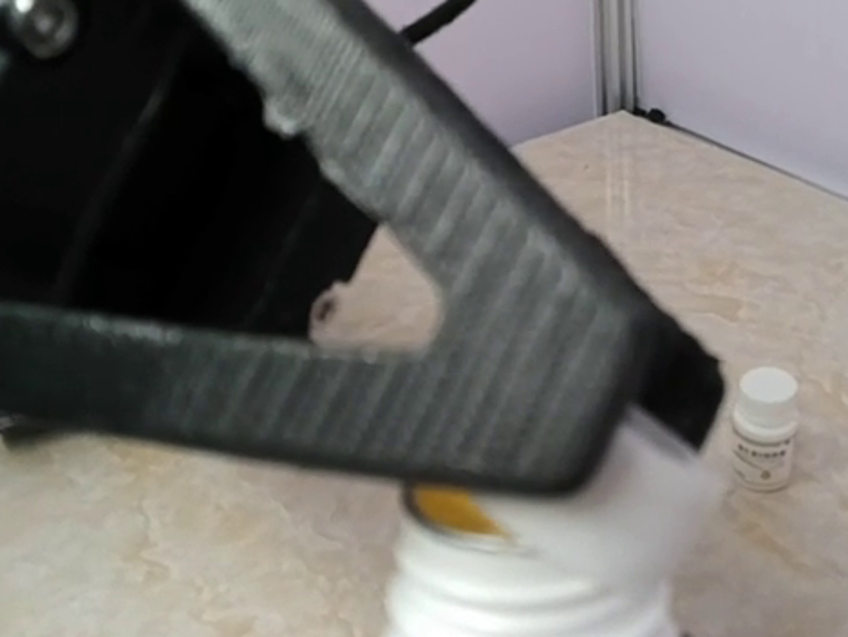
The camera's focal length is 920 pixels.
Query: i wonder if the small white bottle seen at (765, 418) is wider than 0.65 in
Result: yes
